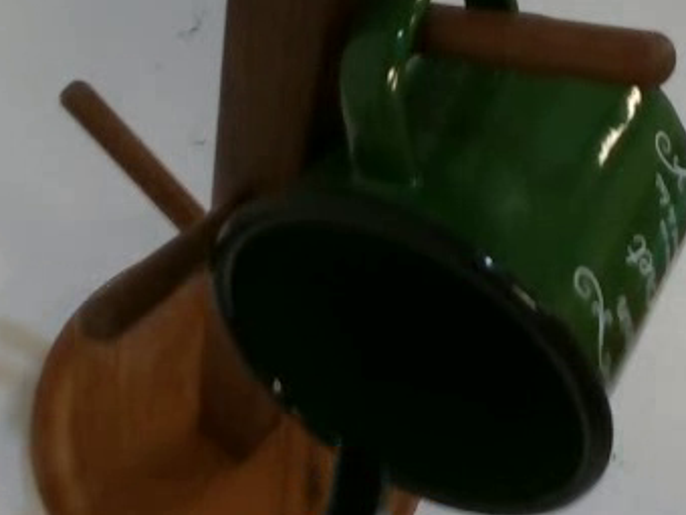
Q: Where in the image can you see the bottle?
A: not in this picture
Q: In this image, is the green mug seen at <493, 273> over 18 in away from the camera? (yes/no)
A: no
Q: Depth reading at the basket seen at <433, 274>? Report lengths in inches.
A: no basket visible
